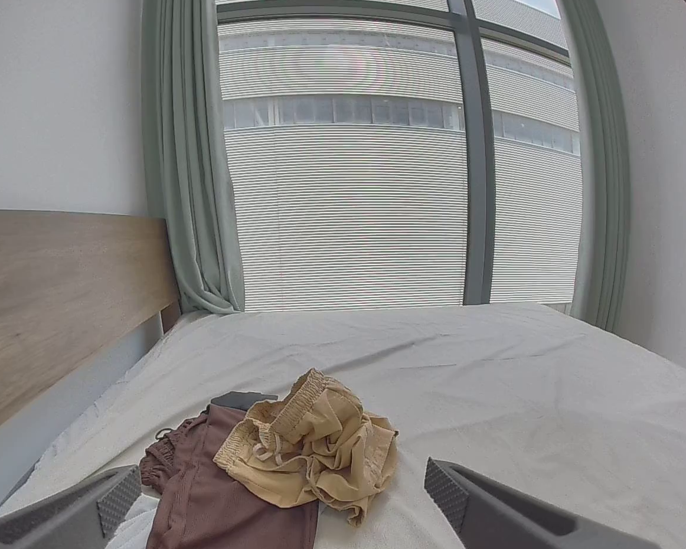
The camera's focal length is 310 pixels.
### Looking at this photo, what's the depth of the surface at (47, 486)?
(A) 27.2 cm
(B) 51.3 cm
A

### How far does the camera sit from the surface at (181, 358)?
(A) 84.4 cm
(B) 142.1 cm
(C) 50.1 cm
A

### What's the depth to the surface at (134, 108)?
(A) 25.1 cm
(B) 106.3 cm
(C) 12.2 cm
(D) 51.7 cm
B

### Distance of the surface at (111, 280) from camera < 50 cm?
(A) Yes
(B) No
B

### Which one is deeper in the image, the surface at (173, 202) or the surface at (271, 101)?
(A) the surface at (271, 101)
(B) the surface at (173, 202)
A

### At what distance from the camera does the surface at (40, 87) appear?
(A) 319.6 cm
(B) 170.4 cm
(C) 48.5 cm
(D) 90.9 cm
C

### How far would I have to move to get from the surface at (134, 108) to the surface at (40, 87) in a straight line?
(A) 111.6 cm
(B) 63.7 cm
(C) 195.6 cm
B

